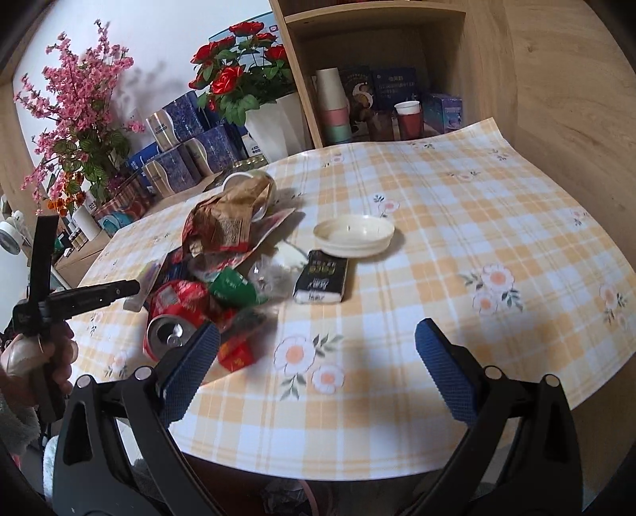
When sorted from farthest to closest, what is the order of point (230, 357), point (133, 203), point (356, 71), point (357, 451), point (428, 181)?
point (133, 203)
point (356, 71)
point (428, 181)
point (230, 357)
point (357, 451)

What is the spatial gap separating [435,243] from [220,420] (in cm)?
28.8

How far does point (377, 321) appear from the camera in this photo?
209mm

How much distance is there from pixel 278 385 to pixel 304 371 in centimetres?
2.5

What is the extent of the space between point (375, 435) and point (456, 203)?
303 millimetres

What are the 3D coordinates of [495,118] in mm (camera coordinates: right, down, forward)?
(441, -338, 419)

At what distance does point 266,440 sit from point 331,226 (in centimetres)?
25.3

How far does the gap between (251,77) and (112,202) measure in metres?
0.677

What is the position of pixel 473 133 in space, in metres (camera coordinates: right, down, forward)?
(0.378, -0.295, 0.456)

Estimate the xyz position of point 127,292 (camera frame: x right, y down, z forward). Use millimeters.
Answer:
(-228, 45, 224)

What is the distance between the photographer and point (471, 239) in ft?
0.812

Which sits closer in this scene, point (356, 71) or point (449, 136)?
point (449, 136)

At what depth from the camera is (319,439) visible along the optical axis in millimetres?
144

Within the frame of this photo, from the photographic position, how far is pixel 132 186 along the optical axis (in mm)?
729

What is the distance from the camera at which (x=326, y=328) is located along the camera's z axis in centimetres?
21.8

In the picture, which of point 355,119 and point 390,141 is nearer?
point 390,141

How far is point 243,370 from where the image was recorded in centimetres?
20.3

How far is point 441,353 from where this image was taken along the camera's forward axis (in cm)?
8.3

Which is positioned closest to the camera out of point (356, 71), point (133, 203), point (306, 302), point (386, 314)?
point (386, 314)

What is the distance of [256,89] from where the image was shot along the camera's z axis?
1.450ft

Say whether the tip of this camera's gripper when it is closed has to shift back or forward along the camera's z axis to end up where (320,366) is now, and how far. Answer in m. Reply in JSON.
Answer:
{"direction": "forward", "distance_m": 0.062}

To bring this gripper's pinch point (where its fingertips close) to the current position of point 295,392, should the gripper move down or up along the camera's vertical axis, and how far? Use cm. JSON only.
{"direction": "down", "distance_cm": 7.7}

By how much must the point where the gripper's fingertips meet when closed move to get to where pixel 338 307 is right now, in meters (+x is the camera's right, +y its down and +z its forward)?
(0.018, 0.015, 0.103)

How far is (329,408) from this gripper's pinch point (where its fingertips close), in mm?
89

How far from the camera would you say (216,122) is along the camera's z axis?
718mm

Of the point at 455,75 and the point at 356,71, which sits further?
the point at 356,71

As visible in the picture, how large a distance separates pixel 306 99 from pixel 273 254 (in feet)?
1.219
